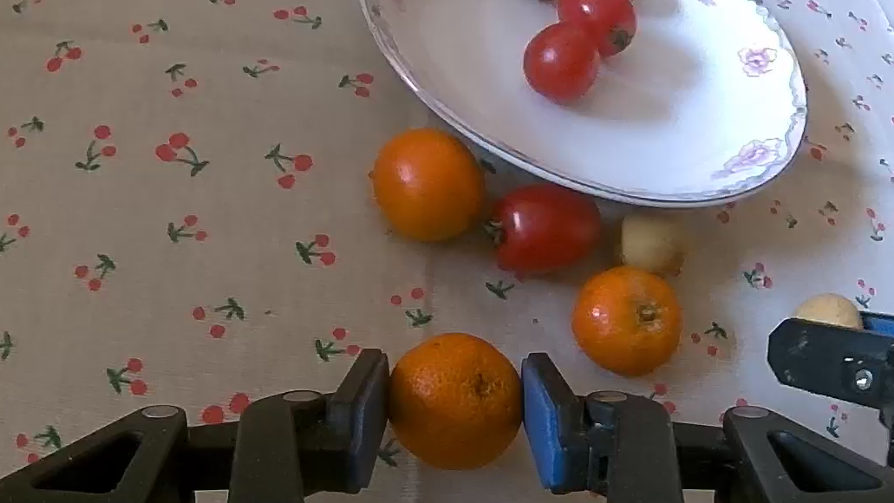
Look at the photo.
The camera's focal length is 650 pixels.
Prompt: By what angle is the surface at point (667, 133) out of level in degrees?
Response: 8°

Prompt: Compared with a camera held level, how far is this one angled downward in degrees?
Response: 59°

